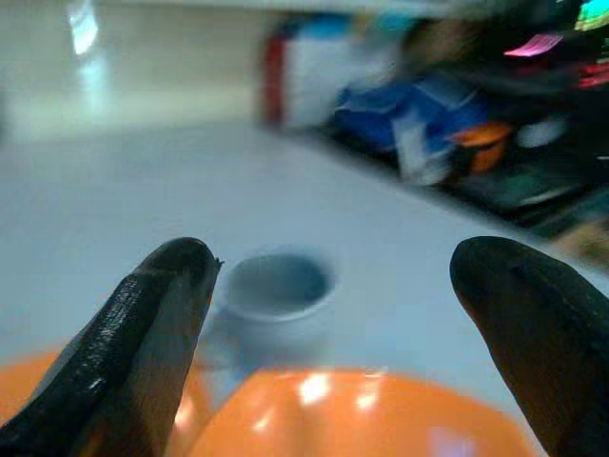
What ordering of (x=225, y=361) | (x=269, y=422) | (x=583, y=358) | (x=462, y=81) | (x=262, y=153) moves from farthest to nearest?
(x=462, y=81) > (x=262, y=153) > (x=225, y=361) > (x=269, y=422) > (x=583, y=358)

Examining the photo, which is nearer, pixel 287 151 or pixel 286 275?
pixel 286 275

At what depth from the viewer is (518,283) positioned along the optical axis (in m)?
0.076

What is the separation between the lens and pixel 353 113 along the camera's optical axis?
0.812m

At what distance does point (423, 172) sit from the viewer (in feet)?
2.376

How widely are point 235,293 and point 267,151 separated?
55.4 cm

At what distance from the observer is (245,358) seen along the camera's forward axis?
0.919ft

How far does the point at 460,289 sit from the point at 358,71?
0.996 m

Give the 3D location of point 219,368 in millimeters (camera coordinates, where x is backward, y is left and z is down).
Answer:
(-294, 64, 111)

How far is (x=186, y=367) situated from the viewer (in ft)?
0.276

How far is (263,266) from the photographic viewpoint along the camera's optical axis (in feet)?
1.047

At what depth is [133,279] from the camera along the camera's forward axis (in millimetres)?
73

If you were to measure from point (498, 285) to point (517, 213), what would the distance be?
598mm

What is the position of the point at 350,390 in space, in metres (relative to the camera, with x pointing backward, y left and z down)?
(-0.240, -0.030, 0.105)

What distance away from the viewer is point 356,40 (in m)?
0.958

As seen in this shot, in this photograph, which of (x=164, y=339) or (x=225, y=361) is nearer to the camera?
(x=164, y=339)

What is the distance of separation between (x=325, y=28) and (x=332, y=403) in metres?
0.880

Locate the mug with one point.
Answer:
(276, 290)
